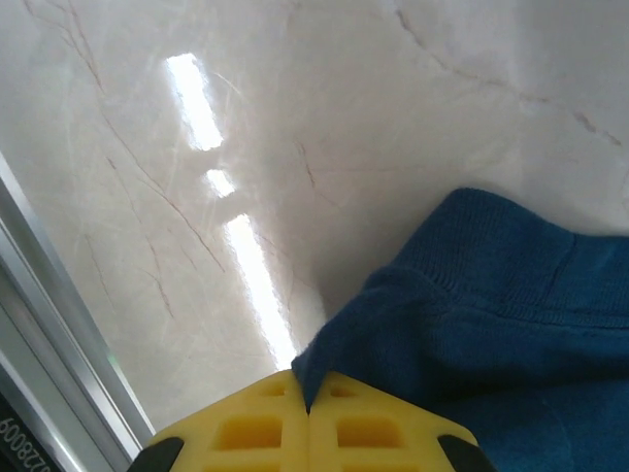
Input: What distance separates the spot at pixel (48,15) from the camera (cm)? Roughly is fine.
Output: Roughly 8cm.
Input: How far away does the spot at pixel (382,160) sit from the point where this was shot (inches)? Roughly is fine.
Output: Roughly 4in.
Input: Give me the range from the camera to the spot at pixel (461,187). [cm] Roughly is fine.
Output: It's 9cm away.
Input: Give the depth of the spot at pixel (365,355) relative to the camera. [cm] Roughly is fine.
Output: Around 10cm.
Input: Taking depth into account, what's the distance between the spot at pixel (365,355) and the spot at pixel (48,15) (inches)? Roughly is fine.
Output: Looks like 4in.
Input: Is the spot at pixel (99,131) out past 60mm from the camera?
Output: Yes.
